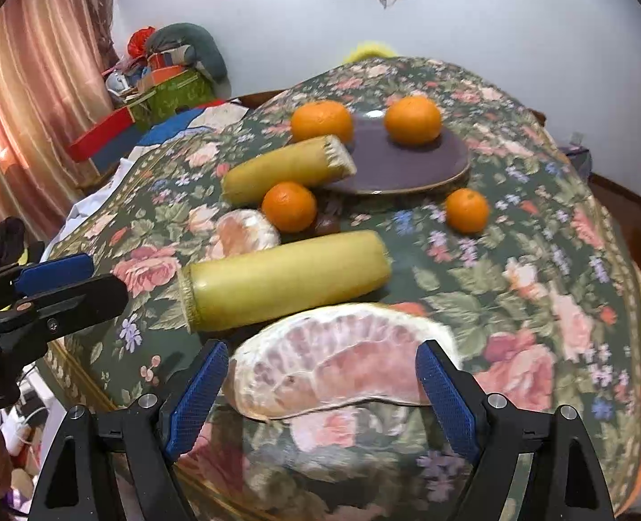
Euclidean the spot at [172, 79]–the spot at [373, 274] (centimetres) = 165.8
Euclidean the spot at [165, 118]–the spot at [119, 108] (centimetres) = 40.9
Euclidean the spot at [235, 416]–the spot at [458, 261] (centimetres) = 16.3
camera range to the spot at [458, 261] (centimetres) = 17.0
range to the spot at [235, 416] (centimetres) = 11.2
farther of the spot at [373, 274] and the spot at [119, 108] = spot at [119, 108]
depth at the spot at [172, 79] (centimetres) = 114.0
